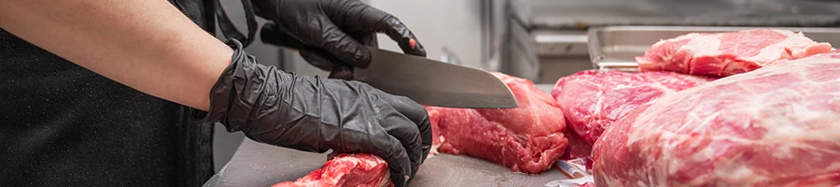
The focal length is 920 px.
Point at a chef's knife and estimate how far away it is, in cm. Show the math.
Position in the image: (420, 77)
Edges: (261, 37), (517, 105)
Size in pixels = sqrt((517 - 261)^2 + (105 - 37)^2) = 265 px
True size: about 32.8 cm
Distance = focal length * true size / size in pixels = 920 * 32.8 / 265 = 113.9 cm
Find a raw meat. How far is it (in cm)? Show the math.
Position in the image: (727, 51)
Edges: (636, 59), (830, 44)
Size in pixels = sqrt((830 - 636)^2 + (59 - 44)^2) = 195 px
True size: about 23.5 cm
Distance = focal length * true size / size in pixels = 920 * 23.5 / 195 = 110.9 cm
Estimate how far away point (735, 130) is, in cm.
83.8
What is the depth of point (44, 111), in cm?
104.3
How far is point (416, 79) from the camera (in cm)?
114.9
